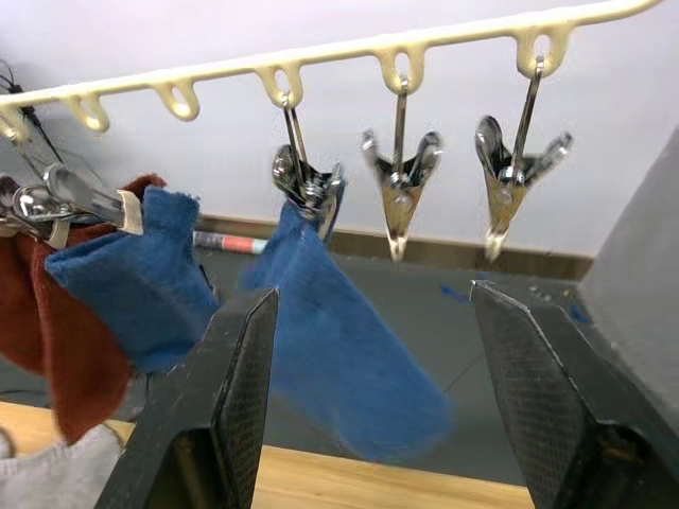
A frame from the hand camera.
Query: Seen from the camera, which is farther off, point column 188, row 230 or point column 541, row 363? Answer in a sentence.
Result: As for point column 188, row 230 and point column 541, row 363, the farther away is point column 188, row 230.
Query: does point column 557, row 339 exceed 5 centimetres in distance from the camera
Write 1 for yes and 0 for no.
Result: 1
Query: How much farther off is point column 139, row 225 than point column 563, row 347? Answer in a sentence.
Result: Along the optical axis, point column 139, row 225 is offset behind point column 563, row 347 by 12 centimetres.
Query: Pick the nearer of point column 71, row 206 and point column 244, row 354. Answer in a sentence.
Result: Of point column 71, row 206 and point column 244, row 354, the lower depth value goes to point column 244, row 354.
Query: How far from point column 557, row 339 is point column 244, row 354? Answer in a sentence.
Result: A straight line from point column 244, row 354 to point column 557, row 339 would be 5 centimetres long.
